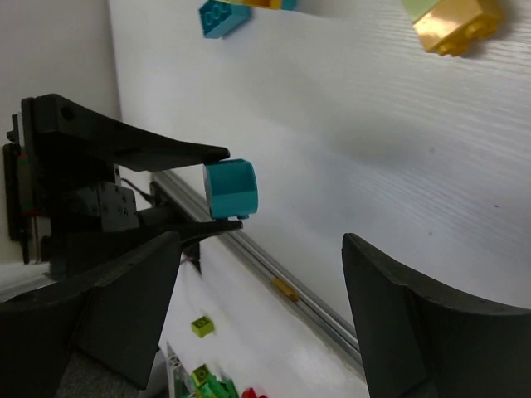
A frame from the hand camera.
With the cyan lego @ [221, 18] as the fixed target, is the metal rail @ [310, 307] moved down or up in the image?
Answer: Up.
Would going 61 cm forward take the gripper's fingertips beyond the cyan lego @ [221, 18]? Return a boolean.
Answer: True
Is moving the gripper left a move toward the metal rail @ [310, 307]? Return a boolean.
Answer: False
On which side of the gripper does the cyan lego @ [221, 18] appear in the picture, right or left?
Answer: Left.
